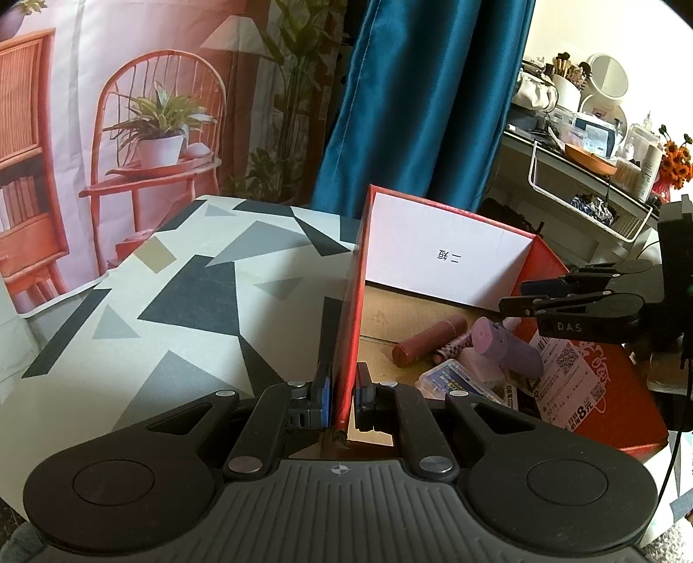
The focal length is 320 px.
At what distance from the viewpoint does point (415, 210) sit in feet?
1.190

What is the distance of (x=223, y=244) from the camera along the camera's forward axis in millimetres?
440

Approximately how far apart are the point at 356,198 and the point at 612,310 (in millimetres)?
520

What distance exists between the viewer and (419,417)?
7.9cm

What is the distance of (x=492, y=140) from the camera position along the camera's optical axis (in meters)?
0.562

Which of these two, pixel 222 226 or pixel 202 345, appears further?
pixel 222 226

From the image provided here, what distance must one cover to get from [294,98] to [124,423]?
1190mm

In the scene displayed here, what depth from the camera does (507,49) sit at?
43.0 cm

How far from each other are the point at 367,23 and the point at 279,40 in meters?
0.683

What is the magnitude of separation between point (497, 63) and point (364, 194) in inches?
15.34

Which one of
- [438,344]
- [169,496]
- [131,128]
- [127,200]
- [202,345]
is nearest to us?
[169,496]

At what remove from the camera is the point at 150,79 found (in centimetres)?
59.7

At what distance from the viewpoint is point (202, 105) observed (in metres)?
0.776

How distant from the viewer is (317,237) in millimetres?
510

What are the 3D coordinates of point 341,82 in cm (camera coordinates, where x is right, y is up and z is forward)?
(-0.7, 91.3, 119.1)

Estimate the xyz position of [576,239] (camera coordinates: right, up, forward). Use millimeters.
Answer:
(988, 229, 1095)

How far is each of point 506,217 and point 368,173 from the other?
0.732m

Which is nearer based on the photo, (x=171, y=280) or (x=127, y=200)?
(x=171, y=280)

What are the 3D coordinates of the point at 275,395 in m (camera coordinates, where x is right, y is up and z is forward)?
(-0.021, -0.031, 0.094)

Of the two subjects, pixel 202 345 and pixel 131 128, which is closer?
pixel 202 345

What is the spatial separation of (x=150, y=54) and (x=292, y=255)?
71.1 cm

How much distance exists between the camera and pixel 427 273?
394 millimetres

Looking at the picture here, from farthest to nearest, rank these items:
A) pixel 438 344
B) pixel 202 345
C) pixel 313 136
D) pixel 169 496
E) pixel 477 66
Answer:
pixel 313 136
pixel 477 66
pixel 438 344
pixel 202 345
pixel 169 496
